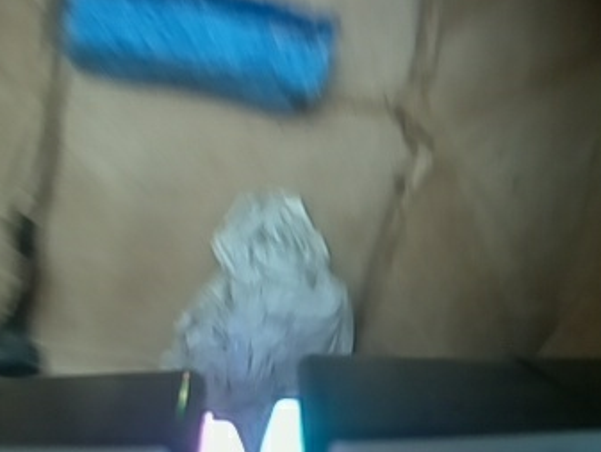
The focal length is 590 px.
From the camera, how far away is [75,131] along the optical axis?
0.165m

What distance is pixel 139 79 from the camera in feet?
0.533

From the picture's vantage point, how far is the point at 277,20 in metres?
0.136

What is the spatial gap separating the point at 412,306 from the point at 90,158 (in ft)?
0.342

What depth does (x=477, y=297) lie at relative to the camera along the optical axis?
177 millimetres

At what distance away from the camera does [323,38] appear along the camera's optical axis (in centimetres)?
13.8

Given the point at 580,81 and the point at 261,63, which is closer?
the point at 261,63

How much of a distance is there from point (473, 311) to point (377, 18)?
0.088 m

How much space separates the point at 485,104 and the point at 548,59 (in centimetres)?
2.0

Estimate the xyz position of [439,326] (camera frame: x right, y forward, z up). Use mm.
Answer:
(41, 178, -29)

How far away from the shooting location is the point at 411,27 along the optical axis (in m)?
0.163

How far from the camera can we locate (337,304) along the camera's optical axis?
173 mm

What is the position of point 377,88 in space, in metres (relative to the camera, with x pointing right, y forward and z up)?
(0.022, 0.167, 0.038)

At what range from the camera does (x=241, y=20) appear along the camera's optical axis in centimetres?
13.6

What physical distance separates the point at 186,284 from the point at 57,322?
1.67 inches

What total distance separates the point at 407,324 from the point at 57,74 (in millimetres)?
125

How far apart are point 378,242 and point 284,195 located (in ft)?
0.100

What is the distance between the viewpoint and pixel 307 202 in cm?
17.3

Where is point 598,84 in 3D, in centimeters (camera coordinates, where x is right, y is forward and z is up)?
(8.1, 16.4, 3.8)

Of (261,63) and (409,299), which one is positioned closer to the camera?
(261,63)

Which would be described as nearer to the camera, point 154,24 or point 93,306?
point 154,24
